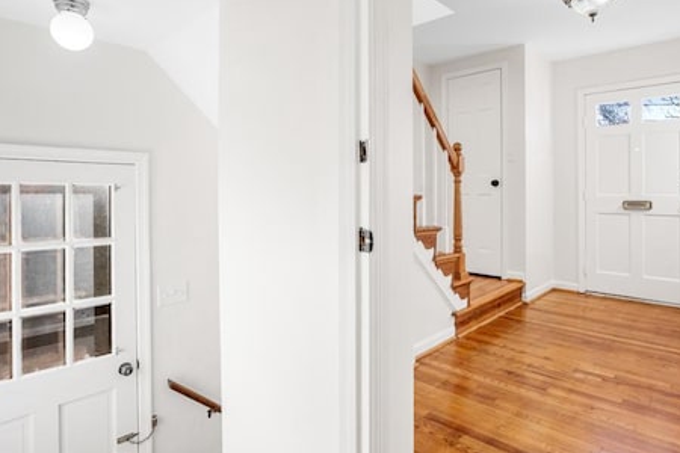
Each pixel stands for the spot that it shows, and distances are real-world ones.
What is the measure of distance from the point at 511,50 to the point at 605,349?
2817 millimetres

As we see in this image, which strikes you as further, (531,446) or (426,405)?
(426,405)

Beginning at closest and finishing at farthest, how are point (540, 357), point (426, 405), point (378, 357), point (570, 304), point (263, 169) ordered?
point (378, 357) → point (263, 169) → point (426, 405) → point (540, 357) → point (570, 304)

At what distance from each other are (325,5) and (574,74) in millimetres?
4004

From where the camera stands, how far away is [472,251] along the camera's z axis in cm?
436

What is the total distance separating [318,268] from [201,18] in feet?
4.36

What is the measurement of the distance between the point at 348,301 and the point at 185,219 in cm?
197

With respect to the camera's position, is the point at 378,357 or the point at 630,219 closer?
the point at 378,357

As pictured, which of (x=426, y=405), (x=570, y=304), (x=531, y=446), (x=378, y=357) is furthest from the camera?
(x=570, y=304)

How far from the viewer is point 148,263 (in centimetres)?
261

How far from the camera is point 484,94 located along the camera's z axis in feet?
13.5

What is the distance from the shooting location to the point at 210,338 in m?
2.88

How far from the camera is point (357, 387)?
1061 mm

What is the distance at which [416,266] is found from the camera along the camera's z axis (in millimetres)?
2758

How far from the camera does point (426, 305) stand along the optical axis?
2881 mm

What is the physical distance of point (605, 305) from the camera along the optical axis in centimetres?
375

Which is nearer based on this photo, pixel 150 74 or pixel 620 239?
pixel 150 74

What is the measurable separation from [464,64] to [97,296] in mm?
3881

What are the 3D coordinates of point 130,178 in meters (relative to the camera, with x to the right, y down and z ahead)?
(-1.22, -0.29, 2.52)

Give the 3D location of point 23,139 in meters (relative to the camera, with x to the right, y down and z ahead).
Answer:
(-1.54, -0.44, 2.13)

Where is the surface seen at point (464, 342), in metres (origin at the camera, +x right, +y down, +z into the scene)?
(0.93, 0.84, 3.02)

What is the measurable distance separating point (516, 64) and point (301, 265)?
141 inches

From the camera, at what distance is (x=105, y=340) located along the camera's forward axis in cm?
256
